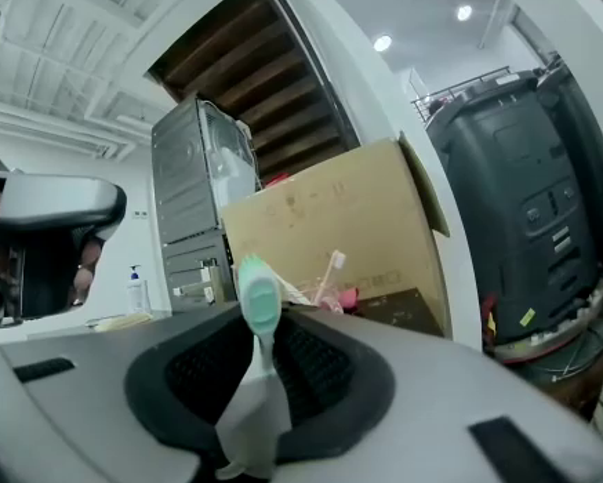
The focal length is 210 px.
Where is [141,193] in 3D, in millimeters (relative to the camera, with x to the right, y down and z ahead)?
(-2105, -567, 2206)

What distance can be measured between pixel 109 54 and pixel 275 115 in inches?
64.97

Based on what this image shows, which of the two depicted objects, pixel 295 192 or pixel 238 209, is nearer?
pixel 295 192

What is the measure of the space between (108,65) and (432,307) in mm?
2605

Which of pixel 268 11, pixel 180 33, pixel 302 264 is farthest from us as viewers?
pixel 268 11

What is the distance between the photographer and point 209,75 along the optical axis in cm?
131.5

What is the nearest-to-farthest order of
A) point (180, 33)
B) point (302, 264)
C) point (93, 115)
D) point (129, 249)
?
point (302, 264), point (180, 33), point (93, 115), point (129, 249)

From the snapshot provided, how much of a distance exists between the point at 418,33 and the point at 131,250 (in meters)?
7.54

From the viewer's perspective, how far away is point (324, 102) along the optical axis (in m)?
1.66

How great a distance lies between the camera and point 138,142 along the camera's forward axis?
181.3 cm

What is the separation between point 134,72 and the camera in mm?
983

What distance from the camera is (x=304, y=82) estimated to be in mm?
1488

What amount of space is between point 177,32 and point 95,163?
189.8cm

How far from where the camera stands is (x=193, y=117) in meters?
0.91

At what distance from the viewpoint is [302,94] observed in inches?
60.61

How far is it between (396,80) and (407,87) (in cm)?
633.1

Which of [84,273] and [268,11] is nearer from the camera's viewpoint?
[84,273]

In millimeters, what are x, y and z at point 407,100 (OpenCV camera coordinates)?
(358, -428, 550)

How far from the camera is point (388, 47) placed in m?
3.97

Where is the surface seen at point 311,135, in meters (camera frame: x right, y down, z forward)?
(0.126, -1.071, 1.973)

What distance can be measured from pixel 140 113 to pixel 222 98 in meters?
1.07

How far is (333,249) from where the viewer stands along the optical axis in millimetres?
506
